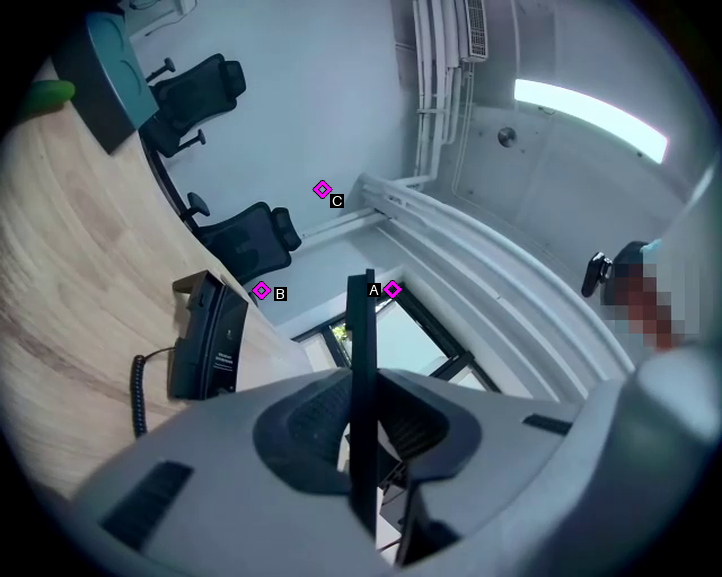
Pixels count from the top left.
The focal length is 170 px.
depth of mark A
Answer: 5.3 ft.
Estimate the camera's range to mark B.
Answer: 4.9 ft.
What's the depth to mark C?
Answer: 5.5 ft.
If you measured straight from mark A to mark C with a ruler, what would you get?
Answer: 4.3 ft.
